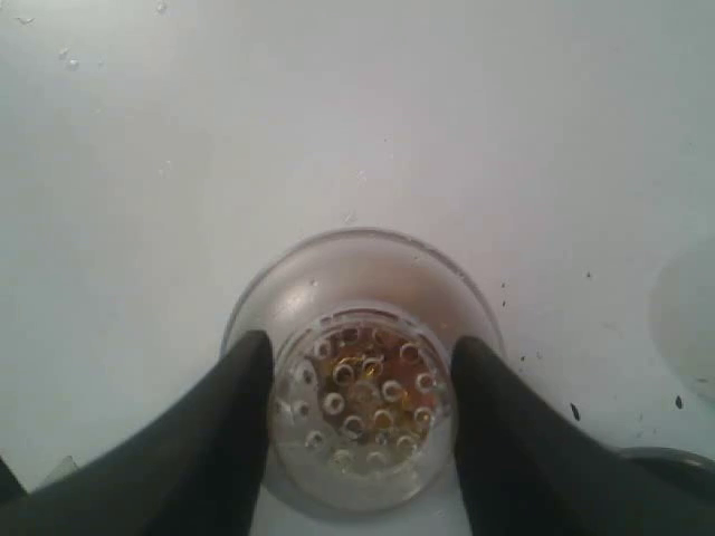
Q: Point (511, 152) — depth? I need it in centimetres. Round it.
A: About 34 cm.
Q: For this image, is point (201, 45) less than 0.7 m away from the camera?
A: Yes.
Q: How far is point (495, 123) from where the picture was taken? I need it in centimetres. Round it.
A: About 34 cm.
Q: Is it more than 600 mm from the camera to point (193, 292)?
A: No.
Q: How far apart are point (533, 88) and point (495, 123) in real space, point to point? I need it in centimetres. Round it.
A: About 3 cm.
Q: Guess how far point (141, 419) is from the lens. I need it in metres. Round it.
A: About 0.34 m.
